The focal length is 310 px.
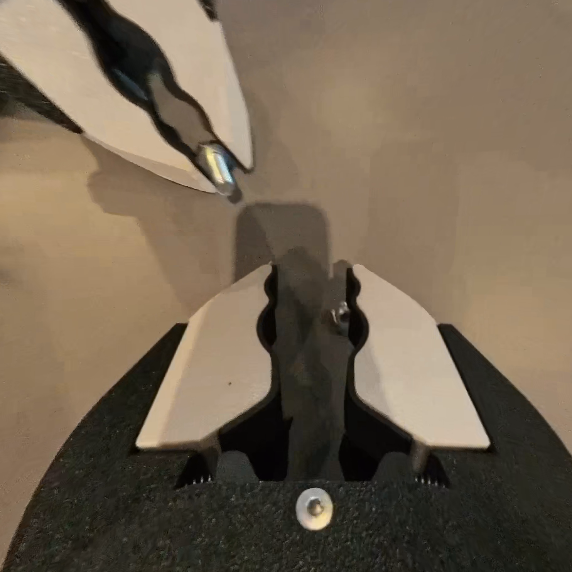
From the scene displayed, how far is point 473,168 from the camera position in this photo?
17.9cm

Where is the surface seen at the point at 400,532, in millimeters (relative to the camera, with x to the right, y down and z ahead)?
(17, 36, 43)

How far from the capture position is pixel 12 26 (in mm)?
114

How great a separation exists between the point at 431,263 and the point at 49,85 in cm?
18.0

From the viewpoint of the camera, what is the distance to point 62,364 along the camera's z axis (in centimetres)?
14.5

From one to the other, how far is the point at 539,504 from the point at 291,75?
0.217 metres

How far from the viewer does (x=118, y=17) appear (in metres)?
0.117

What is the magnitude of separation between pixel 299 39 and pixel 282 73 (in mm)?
28

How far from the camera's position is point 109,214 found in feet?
0.534

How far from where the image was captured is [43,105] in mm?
127

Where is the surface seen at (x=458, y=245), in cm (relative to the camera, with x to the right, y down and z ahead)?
(9.8, -2.3, 16.7)

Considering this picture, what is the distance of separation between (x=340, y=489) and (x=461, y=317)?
0.139 metres

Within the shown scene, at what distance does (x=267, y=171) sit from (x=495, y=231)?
134mm

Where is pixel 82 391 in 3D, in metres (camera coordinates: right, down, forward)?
(-0.087, 0.046, 0.143)

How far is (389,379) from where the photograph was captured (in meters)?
0.072

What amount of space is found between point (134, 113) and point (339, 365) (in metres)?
0.139

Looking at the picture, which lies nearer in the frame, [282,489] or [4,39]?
[282,489]

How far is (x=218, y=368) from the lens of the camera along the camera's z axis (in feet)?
0.259

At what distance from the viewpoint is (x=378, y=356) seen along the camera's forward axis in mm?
79
